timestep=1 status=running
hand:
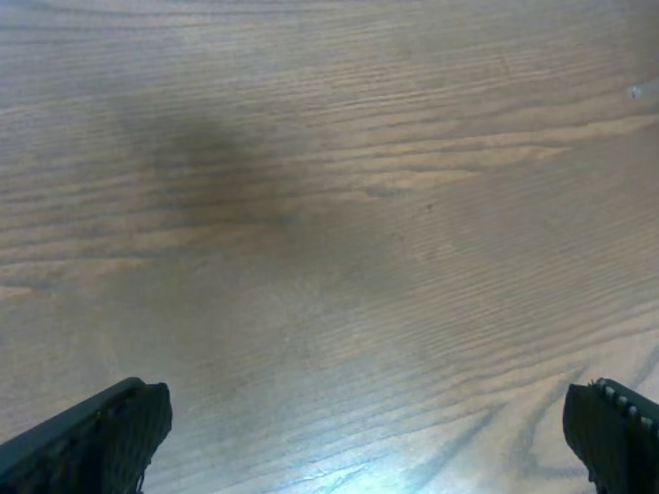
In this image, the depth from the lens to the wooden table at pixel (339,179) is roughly 36.1 cm.
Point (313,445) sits 30.1 cm from the camera.
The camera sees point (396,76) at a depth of 39.8 cm.
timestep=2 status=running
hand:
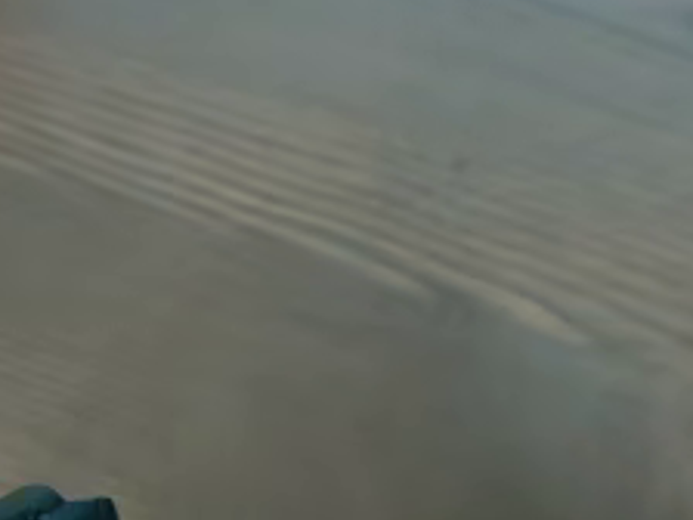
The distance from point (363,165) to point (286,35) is 10.1 cm.
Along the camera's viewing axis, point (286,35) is 49.3 cm out.
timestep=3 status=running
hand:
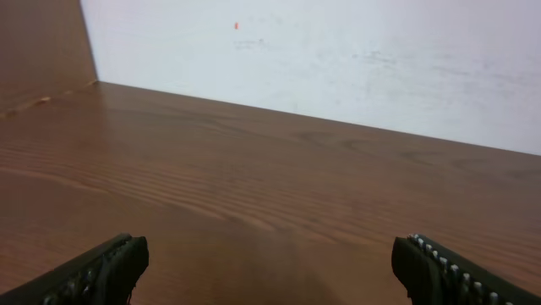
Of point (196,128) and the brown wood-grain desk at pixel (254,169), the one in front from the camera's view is the brown wood-grain desk at pixel (254,169).
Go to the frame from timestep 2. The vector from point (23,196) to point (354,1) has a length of 19.5 cm.
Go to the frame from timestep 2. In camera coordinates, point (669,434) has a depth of 33.1 cm.
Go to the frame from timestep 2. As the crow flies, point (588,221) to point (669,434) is 10.7 cm.
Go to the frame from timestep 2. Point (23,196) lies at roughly 41.1 cm from the camera.
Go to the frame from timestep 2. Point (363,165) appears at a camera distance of 42.7 cm.
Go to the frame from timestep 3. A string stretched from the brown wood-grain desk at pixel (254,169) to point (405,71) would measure 36.2 cm.
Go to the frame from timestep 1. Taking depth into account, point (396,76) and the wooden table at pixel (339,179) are 11.8 cm apart.
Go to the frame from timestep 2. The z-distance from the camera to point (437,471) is 32.4 cm.
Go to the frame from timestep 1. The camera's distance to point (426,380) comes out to 32.2 cm.
